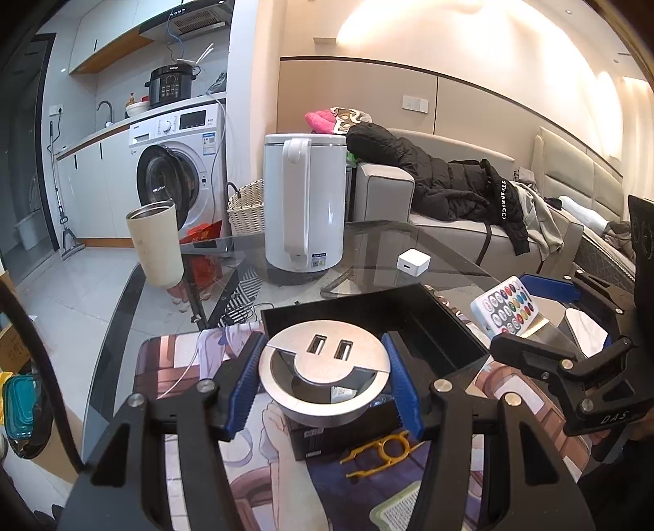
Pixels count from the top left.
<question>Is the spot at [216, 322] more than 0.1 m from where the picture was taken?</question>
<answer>Yes.</answer>
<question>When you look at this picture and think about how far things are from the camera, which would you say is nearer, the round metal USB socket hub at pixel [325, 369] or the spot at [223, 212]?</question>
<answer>The round metal USB socket hub at pixel [325, 369].</answer>
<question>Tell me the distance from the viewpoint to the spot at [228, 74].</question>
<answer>Approx. 0.819 m.</answer>
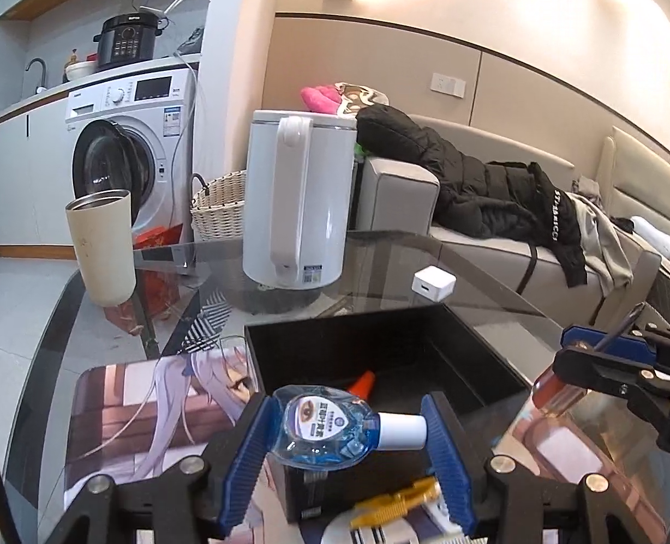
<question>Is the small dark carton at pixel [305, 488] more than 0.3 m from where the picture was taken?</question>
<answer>No.</answer>
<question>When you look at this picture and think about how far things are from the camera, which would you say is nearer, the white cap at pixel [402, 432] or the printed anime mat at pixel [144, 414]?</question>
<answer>The white cap.</answer>
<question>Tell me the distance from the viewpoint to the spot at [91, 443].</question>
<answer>Approx. 0.181 m.</answer>
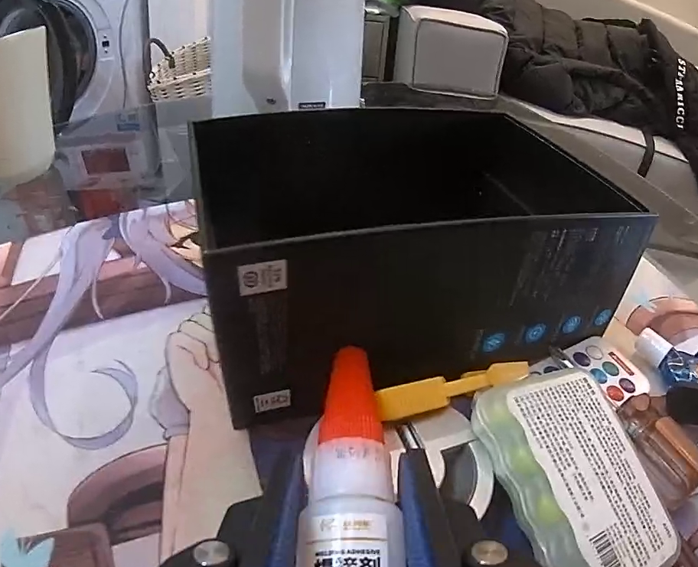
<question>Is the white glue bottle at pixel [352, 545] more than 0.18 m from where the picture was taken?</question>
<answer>No.</answer>
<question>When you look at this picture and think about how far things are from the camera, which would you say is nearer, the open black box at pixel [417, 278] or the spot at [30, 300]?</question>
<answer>The open black box at pixel [417, 278].</answer>
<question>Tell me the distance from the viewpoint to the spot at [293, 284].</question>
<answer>Approx. 0.126 m.</answer>
